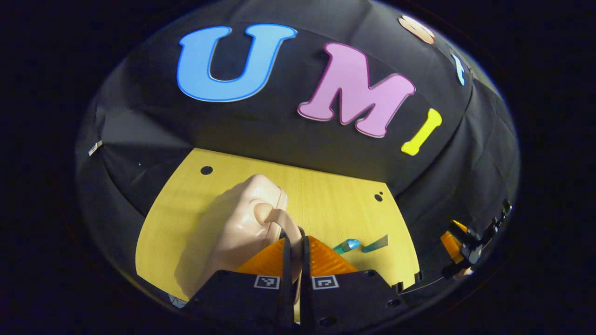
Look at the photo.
Depth estimate for the spot at (213,72), please. (Unit: cm)

The depth of the spot at (213,72) is 26.9 centimeters.

How far are the spot at (334,195) and the spot at (245,106) from each other? (Unit: cm)

The Euclidean distance from the spot at (334,195) to the spot at (245,106) measures 54.7 centimeters.

I'd like the distance from the camera to the spot at (401,263). (Unit: cm)

The picture puts the spot at (401,263) at a depth of 41.9 centimeters.

